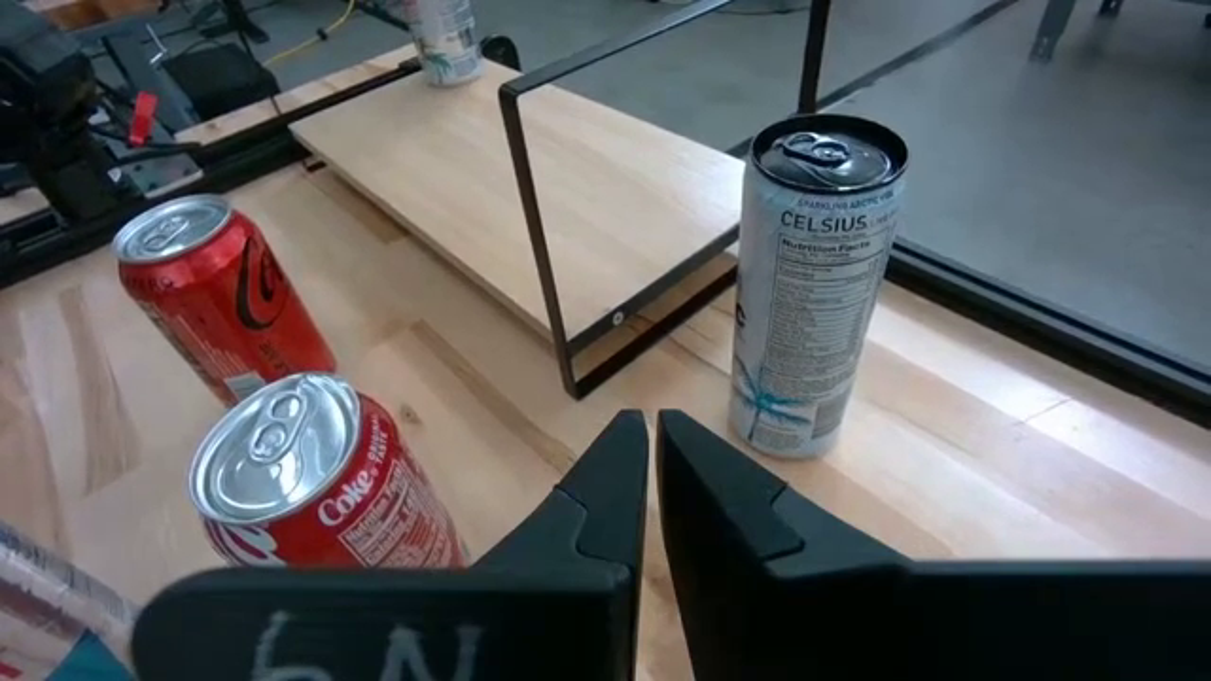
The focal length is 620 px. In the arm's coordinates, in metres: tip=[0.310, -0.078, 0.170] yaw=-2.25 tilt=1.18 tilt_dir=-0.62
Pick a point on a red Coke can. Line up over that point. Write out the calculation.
Red Coke can: pixel (305, 481)
Going straight down, the gripper lands: below the picture
Error right in the picture ≈ -0.108 m
Error up in the picture ≈ 0.036 m
Picture right, in the arm's axes = (cos(yaw), sin(yaw)) = (cos(-2.25), sin(-2.25)) = (-0.628, -0.778)
Picture up, in the arm's axes = (-sin(yaw), cos(yaw)) = (0.778, -0.628)
Move = error right × picture right + error up × picture up = -0.108 × (-0.628, -0.778) + 0.036 × (0.778, -0.628) = (0.096, 0.061) m
Goal = tip + move = (0.310, -0.078) + (0.096, 0.061) = (0.406, -0.017) m
Length of the move = √(0.096² + 0.061²) = 0.114 m
Lined up already (within 0.02 m)? 0.114 ≥ 0.02, so no
